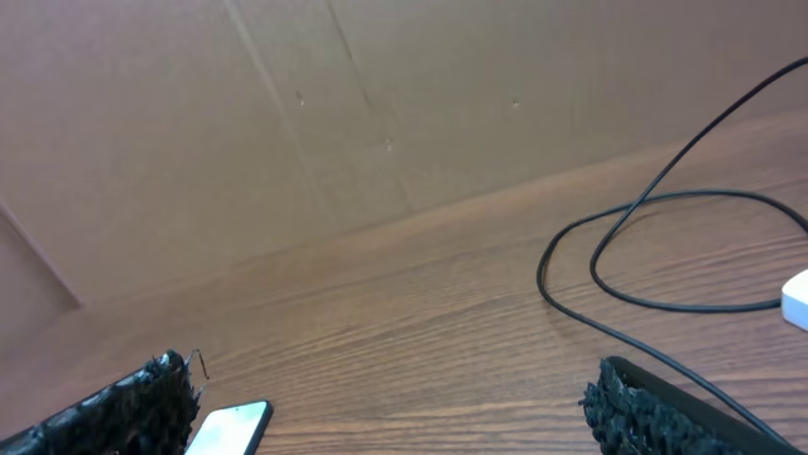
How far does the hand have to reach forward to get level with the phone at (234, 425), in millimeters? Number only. 193
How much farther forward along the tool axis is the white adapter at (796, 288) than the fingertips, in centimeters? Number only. 15.1
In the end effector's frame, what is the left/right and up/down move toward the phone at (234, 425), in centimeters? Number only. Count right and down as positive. (-15.5, +25.3)
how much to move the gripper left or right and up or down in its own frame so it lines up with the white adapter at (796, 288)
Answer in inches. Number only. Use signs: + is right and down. (+10.0, +2.9)
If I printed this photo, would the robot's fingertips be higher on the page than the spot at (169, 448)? yes
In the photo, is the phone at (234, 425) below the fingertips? yes
